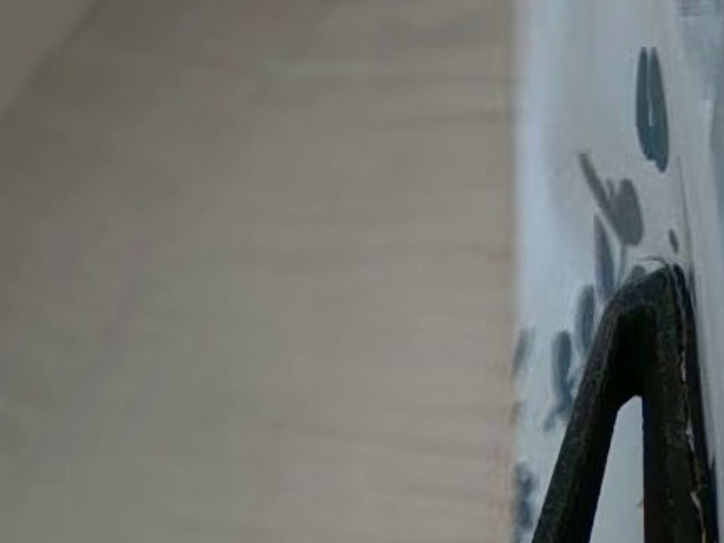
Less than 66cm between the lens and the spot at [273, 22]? Yes.
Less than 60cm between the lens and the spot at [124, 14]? Yes.
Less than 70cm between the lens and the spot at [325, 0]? Yes.
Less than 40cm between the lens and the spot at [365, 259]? Yes.
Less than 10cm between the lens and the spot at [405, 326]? No.
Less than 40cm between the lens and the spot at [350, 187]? Yes.
